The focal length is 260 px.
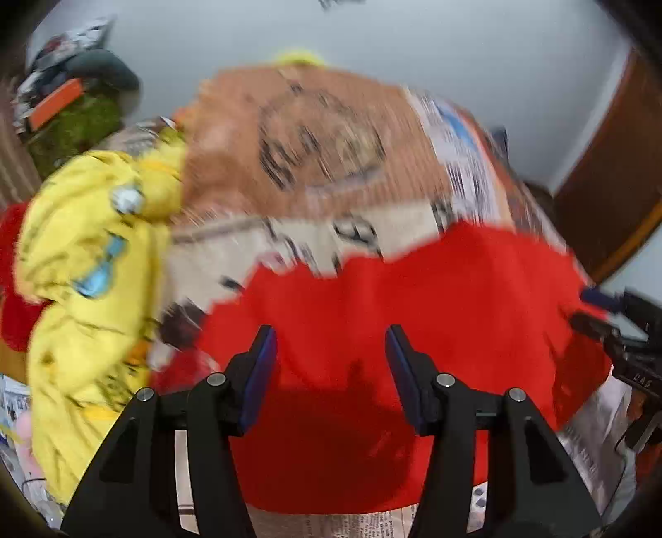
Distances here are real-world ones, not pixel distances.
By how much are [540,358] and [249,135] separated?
46.5cm

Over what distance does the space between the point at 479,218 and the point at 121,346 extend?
0.504m

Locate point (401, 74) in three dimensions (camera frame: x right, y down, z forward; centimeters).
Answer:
(34.4, -93.3, 92.6)

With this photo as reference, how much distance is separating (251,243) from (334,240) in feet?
0.412

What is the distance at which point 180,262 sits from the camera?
30.9cm

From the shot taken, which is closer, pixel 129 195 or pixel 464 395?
pixel 464 395

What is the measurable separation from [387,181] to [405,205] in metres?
0.054

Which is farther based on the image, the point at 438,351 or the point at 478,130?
the point at 478,130

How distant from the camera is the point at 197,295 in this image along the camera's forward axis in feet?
0.986

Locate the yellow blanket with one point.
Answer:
(87, 257)

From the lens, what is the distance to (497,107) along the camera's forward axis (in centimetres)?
102.8

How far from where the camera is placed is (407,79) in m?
0.946

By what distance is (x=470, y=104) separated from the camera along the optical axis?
1.039 meters

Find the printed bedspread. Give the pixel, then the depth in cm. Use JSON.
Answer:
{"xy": [315, 137], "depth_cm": 38.8}

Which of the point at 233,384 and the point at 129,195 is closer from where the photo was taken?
the point at 233,384

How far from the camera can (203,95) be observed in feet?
1.033

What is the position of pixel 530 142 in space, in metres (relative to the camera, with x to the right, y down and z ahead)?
(1.418, -0.892, 1.214)

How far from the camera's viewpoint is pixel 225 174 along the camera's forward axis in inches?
13.21

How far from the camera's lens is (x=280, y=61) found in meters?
0.828
